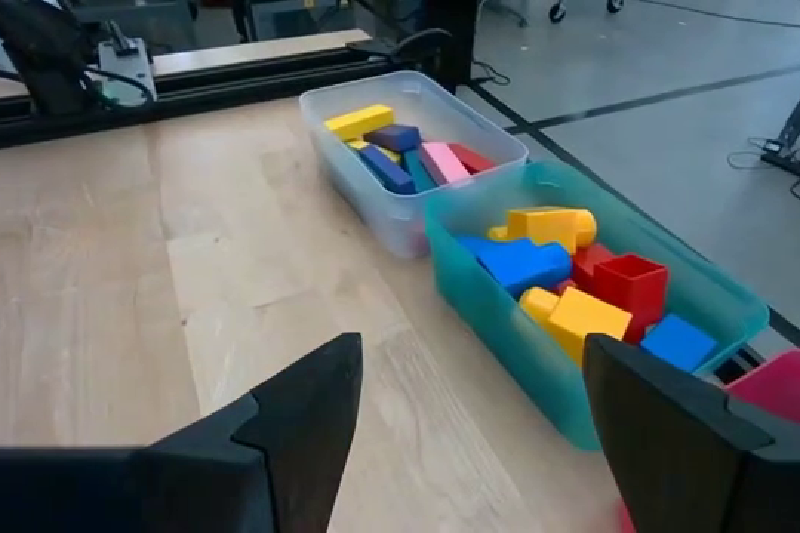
How much farther forward along the tool axis is the red block seen at (630,279) than the fingertips?
1) 0.11m
2) 0.16m
3) 0.07m
4) 0.05m
Answer: 2
Determine the left-right offset of the teal bin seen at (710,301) from the fingertips.
1) right: 0.16m
2) left: 0.16m
Answer: 1
How far should I advance the hand so its fingertips are level with the small blue block seen at (677,341)?
1) 0.33m
2) 0.15m
3) 0.70m
4) 0.07m
Answer: 2
The small blue block seen at (677,341) sideways from the fingers: how far?
1) left: 0.14m
2) right: 0.14m
Answer: 2
Is the red block seen at (630,279) positioned to the left or right of the gripper in this frame?
1) right
2) left
Answer: 1
How far off is the teal bin from whoever took this picture?
1) 0.15m
2) 0.08m
3) 0.29m
4) 0.04m
Answer: 3
